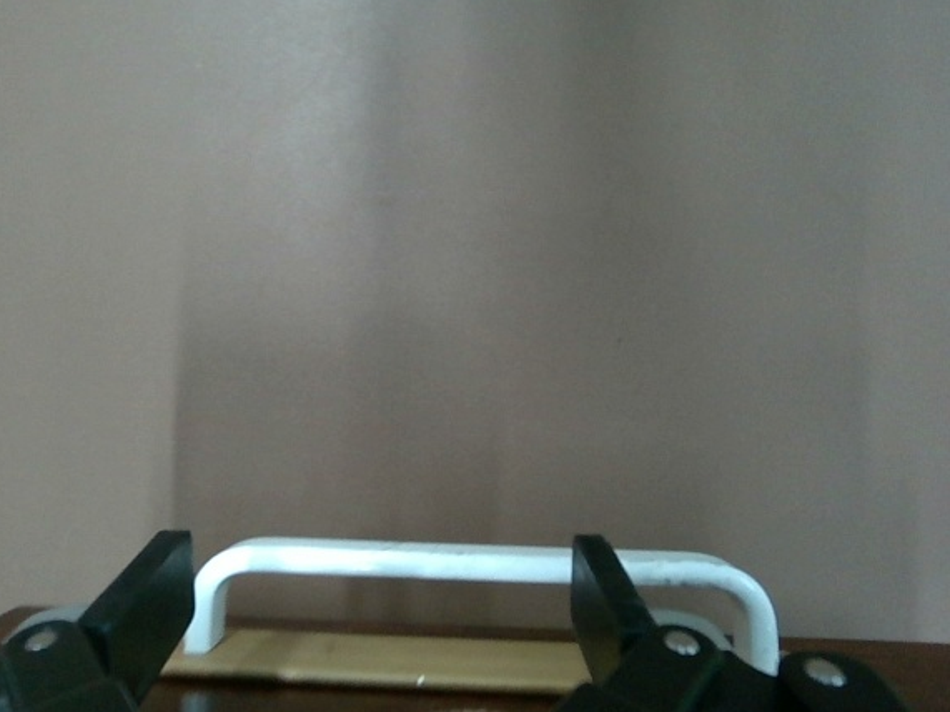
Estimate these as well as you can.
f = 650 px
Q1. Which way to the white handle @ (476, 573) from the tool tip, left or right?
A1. Right, I think.

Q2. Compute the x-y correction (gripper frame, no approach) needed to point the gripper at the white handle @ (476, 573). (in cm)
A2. It's 2.8 centimetres to the right and 2.2 centimetres down.

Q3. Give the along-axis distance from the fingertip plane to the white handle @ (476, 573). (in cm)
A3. Looks like 4.3 centimetres.

